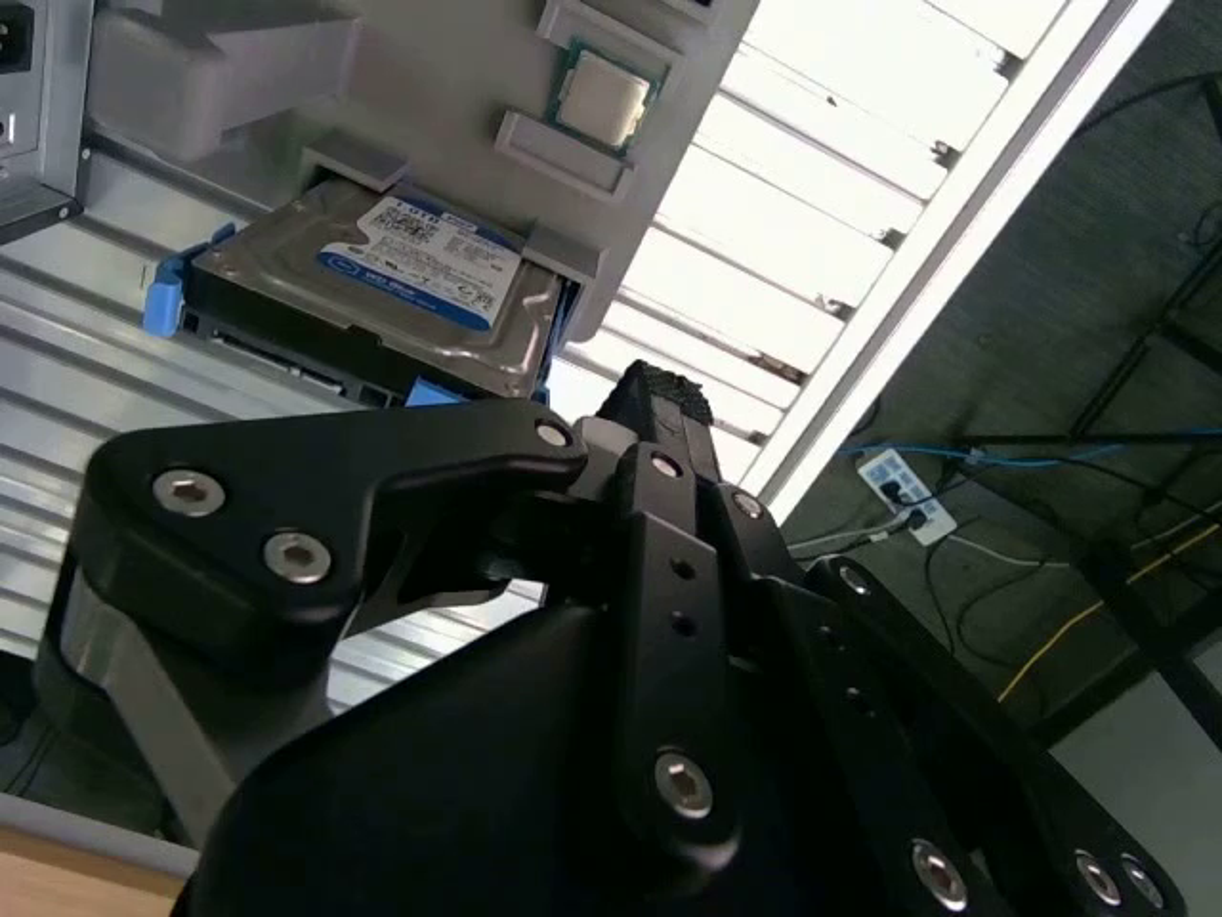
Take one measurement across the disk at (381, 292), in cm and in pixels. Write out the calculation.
Actual size ~ 10.0 cm
Endpoints: (239, 234), (543, 359)
Size in pixels = sqrt((543 - 239)**2 + (359 - 234)**2) = 329 px
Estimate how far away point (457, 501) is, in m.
0.098
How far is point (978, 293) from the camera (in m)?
1.209
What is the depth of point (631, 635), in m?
0.078
